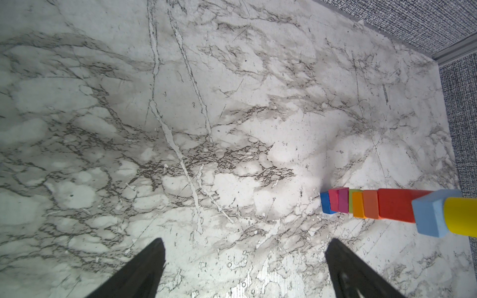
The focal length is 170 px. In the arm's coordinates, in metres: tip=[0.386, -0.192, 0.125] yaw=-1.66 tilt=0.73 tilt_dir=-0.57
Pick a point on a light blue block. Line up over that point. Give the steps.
Light blue block: at (431, 216)
Where the gripper would land: (205, 214)
Error right in the picture ≈ 0.170 m
Error up in the picture ≈ 0.006 m
Picture right, in the arm's axes = (cos(yaw), sin(yaw)) = (cos(-1.66), sin(-1.66)) = (-0.089, -0.996)
Picture up, in the arm's axes = (-sin(yaw), cos(yaw)) = (0.996, -0.089)
Move = error right · picture right + error up · picture up = 0.170 · (-0.089, -0.996) + 0.006 · (0.996, -0.089) = (-0.009, -0.170) m
Goal = tip + move = (0.386, -0.192) + (-0.009, -0.170) = (0.377, -0.362) m
Length of the move = √((-0.009)² + (-0.170)²) = 0.170 m
Lined up to begin with (within 0.02 m)? 0.170 ≥ 0.02, so no
